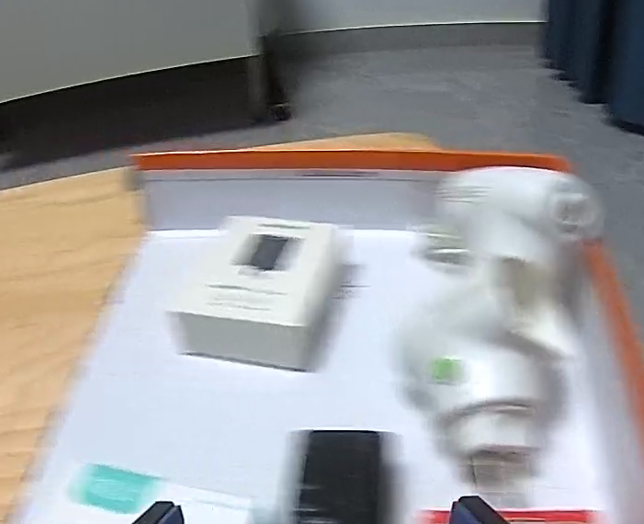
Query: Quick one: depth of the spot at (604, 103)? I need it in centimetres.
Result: 147.5 cm
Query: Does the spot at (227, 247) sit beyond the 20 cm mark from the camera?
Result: yes
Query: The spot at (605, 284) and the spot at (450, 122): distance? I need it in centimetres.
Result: 118.7 cm
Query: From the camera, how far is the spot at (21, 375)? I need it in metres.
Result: 0.300 m
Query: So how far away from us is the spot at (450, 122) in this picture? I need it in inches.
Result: 54.9 in
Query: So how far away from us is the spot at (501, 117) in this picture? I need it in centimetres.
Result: 141.5 cm
